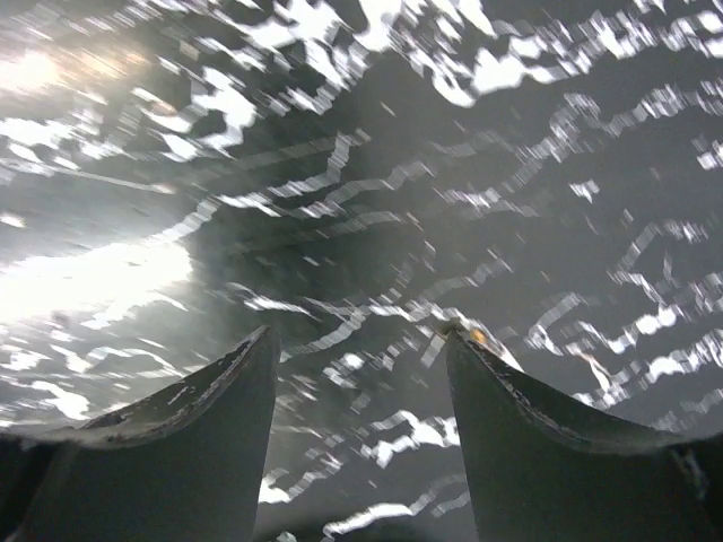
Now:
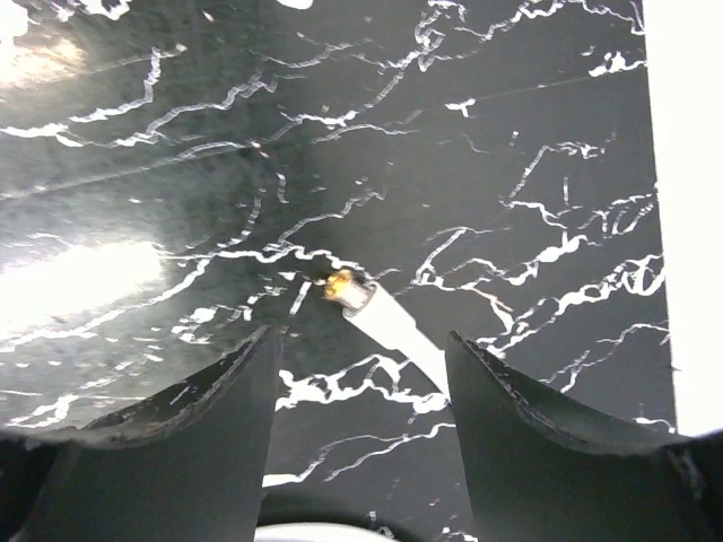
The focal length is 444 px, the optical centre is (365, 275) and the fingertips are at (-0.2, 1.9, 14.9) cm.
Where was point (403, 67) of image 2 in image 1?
[543, 158]
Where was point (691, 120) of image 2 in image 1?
out of view
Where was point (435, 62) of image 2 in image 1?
[570, 155]
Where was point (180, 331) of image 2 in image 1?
[335, 376]
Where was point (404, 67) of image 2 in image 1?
[544, 158]
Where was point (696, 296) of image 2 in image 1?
out of view
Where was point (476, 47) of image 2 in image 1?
[606, 143]
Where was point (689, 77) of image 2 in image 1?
out of view
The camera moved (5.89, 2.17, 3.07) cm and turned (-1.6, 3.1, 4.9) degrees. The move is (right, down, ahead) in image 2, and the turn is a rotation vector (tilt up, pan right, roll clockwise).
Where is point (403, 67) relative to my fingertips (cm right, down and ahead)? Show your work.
Same point in image 1: (543, 158)
Lens distortion: small
With the camera's turn undone = (543, 158) rotated by (1.6, -3.1, -4.9) degrees = (506, 133)
Shift in x = 506 - 403 = 103 px
Pixels from centre = 506 - 365 = 141 px
Depth = (focal length * move right - pixels from centre * move ahead) / shift = (444 * 5.89 - 141 * 3.07) / 103 = (2615.16 - 432.87) / 103 = 2182.29 / 103 = 21.2 cm
Right of the camera = (x - centre x) * depth / focal length = (403 - 365) * 21.2 / 444 = 1.8 cm
Down from the camera = (y - centre y) * depth / focal length = (67 - 275) * 21.2 / 444 = -9.9 cm
Offset = (right, down, depth) - fingertips = (1.8, -9.9, 21.2) - (-0.2, 1.9, 14.9) = (2.0, -11.8, 6.3) cm
If I closed now, would that point be between the fingertips? no
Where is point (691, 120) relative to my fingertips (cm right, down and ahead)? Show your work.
Same point in image 1: out of view, so can't triangulate
Depth ~ 25.7 cm
Right of the camera ~ 19.2 cm
Down from the camera ~ -9.1 cm
Offset = (right, down, depth) - fingertips = (19.2, -9.1, 25.7) - (-0.2, 1.9, 14.9) = (19.4, -11.0, 10.8) cm
If I closed now, would that point be between the fingertips? no
